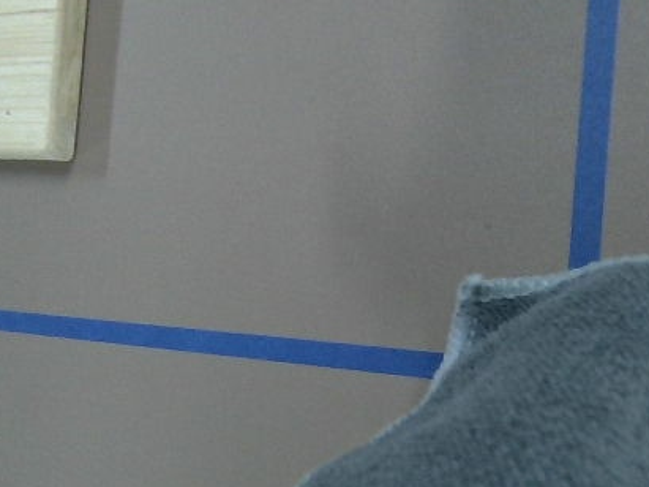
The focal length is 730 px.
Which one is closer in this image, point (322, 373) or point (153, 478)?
point (322, 373)

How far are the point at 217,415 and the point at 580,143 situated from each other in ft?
0.58

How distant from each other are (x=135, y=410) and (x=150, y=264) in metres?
0.07

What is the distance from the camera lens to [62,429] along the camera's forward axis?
339mm

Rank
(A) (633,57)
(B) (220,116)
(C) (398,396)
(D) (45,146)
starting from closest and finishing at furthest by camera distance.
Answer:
1. (A) (633,57)
2. (C) (398,396)
3. (B) (220,116)
4. (D) (45,146)

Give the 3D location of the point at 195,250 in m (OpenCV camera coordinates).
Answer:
(-0.055, 0.003, 0.313)

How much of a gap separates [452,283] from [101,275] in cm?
16.3

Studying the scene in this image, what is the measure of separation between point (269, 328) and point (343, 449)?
5.7 centimetres

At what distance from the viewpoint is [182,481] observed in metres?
0.31

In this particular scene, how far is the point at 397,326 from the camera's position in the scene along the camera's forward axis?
27.3 centimetres

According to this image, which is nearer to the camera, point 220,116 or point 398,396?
point 398,396

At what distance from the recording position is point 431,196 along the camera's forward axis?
10.63 inches

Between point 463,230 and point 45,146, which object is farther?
point 45,146

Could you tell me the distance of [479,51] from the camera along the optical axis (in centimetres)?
26.6

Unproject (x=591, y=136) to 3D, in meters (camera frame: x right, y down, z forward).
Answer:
(0.090, -0.036, 0.248)

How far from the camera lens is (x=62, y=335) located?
342 millimetres

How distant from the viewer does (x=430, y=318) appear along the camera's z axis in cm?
26.7

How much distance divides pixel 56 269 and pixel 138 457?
0.10 metres

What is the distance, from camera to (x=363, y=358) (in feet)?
0.91

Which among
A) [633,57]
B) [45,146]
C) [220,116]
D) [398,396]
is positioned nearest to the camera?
[633,57]

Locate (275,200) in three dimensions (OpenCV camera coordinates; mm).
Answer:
(-20, -17, 298)

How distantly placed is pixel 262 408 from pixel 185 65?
0.15m

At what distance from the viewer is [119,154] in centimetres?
33.4
